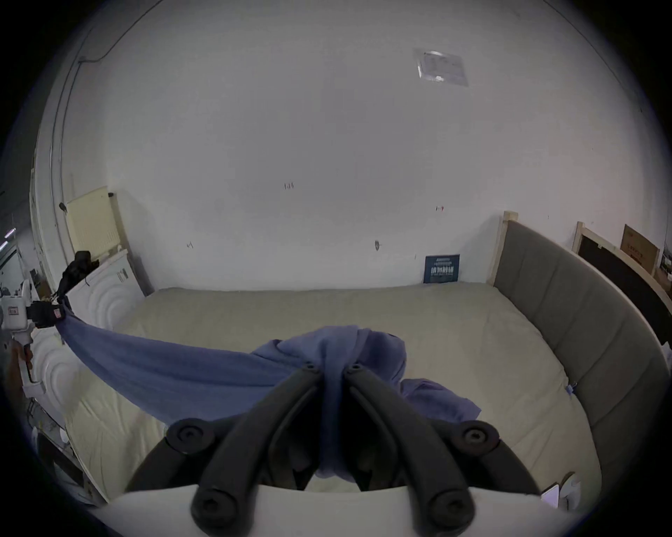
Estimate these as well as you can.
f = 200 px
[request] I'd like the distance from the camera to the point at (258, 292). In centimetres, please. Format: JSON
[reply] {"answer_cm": 92.3}
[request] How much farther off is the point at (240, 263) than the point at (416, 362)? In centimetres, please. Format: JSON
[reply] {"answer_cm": 42.6}
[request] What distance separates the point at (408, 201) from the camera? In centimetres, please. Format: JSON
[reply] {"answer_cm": 73.5}
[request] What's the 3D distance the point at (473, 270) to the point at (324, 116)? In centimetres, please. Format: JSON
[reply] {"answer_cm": 95.2}
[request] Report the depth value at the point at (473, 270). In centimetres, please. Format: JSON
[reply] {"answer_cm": 83.4}
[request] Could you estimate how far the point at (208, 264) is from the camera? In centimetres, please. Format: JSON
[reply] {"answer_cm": 93.8}
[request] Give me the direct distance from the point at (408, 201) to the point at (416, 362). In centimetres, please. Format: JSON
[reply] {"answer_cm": 58.9}
